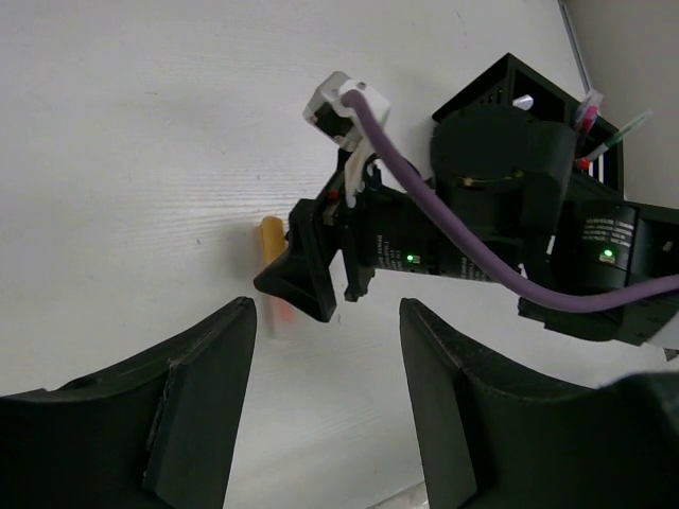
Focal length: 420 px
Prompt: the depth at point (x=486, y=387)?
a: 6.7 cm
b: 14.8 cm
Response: a

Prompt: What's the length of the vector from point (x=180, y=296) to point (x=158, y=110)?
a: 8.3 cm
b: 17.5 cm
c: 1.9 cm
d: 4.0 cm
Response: b

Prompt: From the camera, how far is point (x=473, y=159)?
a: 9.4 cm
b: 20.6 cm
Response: b

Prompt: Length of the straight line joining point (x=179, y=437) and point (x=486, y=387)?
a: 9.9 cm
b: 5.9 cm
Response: b

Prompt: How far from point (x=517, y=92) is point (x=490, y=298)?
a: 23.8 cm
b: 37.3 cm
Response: a

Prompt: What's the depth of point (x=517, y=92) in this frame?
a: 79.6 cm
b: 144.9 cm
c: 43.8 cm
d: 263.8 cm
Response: c

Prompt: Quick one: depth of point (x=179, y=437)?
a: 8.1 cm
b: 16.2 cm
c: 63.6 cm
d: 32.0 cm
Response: a

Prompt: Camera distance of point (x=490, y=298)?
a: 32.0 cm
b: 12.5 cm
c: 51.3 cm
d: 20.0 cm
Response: c

